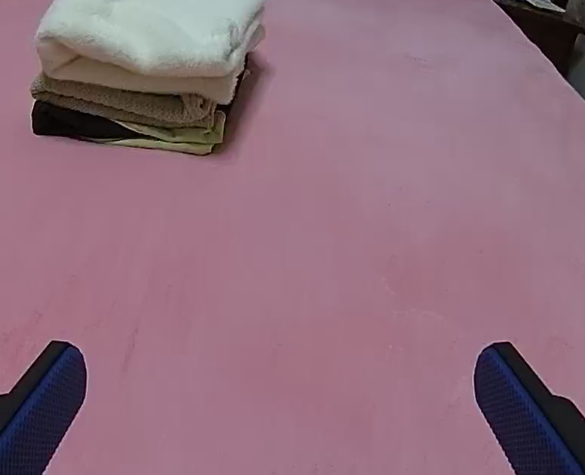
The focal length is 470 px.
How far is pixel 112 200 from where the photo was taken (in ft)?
1.58

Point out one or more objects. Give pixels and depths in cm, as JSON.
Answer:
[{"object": "bed", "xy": [353, 231], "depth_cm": 49.4}]

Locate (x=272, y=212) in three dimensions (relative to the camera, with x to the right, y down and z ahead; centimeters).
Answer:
(-2.1, -2.7, 49.8)

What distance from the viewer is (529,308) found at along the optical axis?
0.44 m

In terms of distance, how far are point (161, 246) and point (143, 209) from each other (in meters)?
0.06

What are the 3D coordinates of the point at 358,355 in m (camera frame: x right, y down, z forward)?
(0.056, 0.100, 0.384)

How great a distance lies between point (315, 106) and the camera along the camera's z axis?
26.67 inches

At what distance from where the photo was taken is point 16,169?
19.68 inches

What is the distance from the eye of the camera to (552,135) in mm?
738

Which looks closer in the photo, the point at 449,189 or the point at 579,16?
the point at 449,189

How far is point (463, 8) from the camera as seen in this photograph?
1.20 metres

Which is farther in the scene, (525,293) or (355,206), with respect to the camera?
(355,206)

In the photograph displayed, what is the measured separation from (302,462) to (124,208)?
0.32 metres

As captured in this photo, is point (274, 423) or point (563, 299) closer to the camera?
point (274, 423)

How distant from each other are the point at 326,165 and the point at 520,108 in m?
0.47

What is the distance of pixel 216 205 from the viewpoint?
495 millimetres

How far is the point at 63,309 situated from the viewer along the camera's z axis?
377 millimetres

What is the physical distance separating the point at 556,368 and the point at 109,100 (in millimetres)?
598
